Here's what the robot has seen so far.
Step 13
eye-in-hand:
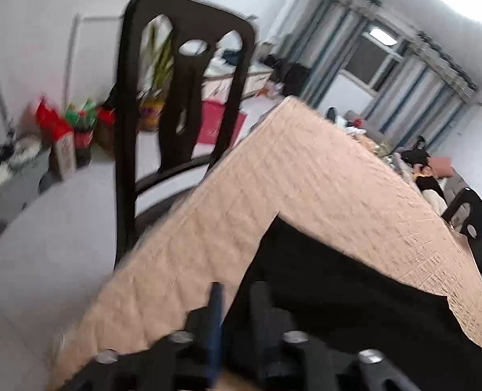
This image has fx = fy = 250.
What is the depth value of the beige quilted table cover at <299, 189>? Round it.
0.31 m

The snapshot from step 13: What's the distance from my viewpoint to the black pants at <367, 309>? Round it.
0.21 m

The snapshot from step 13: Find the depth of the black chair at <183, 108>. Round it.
0.54 m

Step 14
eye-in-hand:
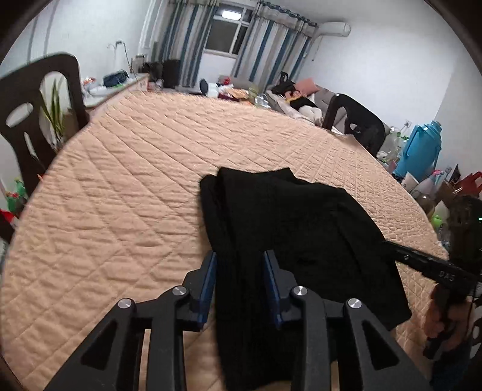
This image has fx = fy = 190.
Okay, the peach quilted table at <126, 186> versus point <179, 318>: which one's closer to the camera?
point <179, 318>

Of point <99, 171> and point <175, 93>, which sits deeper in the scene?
point <175, 93>

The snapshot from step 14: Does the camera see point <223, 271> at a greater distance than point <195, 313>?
yes

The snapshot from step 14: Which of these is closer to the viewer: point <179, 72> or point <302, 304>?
point <302, 304>

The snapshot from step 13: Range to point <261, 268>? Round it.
0.20 m

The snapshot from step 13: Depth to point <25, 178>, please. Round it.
0.74 m

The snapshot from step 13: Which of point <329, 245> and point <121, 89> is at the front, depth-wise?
point <329, 245>

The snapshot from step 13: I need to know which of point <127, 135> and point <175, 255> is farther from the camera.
point <127, 135>

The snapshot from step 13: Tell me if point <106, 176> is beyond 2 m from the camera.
no

